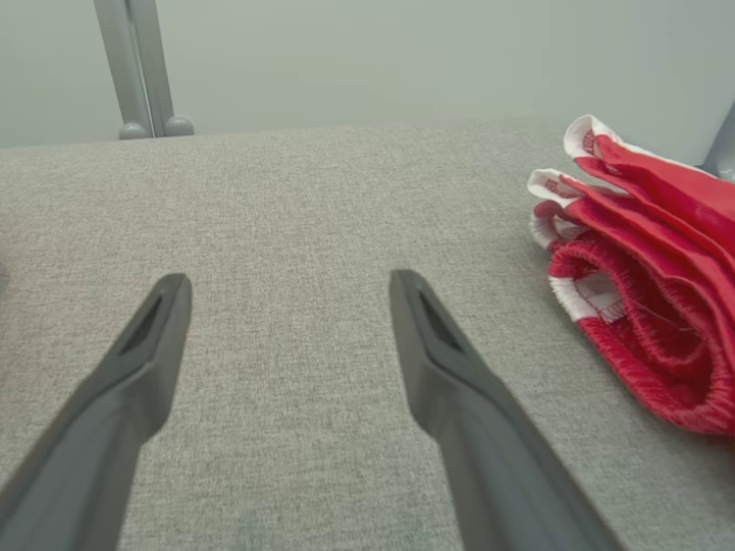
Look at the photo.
<question>how far between pixel (545,143) and pixel (581,417)
(1) 40.1 cm
(2) 22.5 cm</question>
<answer>2</answer>
<question>how far between pixel (727,162) and pixel (544,29)
(1) 95.5 cm
(2) 51.4 cm</question>
<answer>2</answer>
<question>how far between pixel (254,449) and pixel (240,88)
(1) 57.5 cm
(2) 81.4 cm</question>
<answer>1</answer>
<question>Which is farther away in this picture, pixel (161,393) or pixel (581,417)?
(1) pixel (161,393)
(2) pixel (581,417)</question>
<answer>2</answer>
